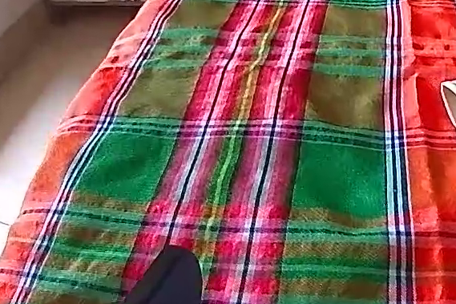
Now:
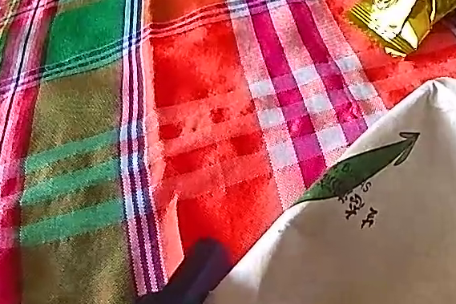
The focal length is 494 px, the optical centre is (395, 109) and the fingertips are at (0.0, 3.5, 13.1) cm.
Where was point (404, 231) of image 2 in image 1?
out of view
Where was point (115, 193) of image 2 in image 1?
[381, 64]
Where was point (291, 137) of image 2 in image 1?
out of view
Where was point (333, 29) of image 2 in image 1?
out of view
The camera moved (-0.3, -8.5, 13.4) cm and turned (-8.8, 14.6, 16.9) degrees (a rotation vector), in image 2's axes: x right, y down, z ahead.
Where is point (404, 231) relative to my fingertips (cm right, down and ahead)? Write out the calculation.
Same point in image 1: out of view, so can't triangulate
Estimated depth ~ 11.4 cm
Right of the camera = (x - centre x) * depth / focal length = (404 - 395) * 11.4 / 494 = 0.2 cm
Down from the camera = (y - centre y) * depth / focal length = (231 - 109) * 11.4 / 494 = 2.8 cm
Offset = (right, down, depth) - fingertips = (0.2, 2.8, 11.4) - (0.0, 3.5, 13.1) = (0.2, -0.7, -1.7) cm
Between the fingers? maybe
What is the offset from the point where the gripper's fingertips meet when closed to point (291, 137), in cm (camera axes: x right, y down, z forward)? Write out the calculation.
Same point in image 1: out of view, so can't triangulate
Estimated depth ~ 16.2 cm
Right of the camera = (x - centre x) * depth / focal length = (291 - 395) * 16.2 / 494 = -3.4 cm
Down from the camera = (y - centre y) * depth / focal length = (137 - 109) * 16.2 / 494 = 0.9 cm
Offset = (right, down, depth) - fingertips = (-3.4, 0.9, 16.2) - (0.0, 3.5, 13.1) = (-3.4, -2.6, 3.1) cm
Between the fingers? no
